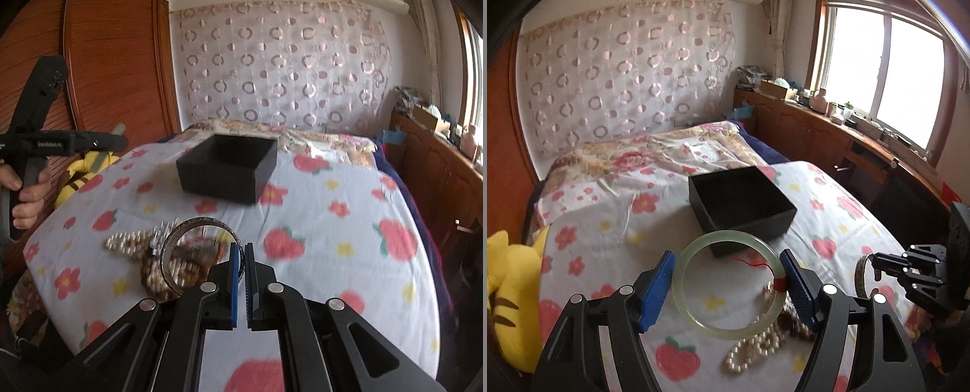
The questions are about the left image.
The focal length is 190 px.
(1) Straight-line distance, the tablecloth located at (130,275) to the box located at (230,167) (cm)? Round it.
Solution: 18
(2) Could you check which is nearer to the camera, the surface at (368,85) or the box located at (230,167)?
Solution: box located at (230,167)
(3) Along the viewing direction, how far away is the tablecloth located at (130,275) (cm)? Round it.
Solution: 18
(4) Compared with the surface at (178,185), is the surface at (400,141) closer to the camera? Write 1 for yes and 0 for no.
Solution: 0
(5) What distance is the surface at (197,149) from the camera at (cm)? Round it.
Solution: 33
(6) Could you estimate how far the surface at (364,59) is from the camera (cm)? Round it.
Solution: 126
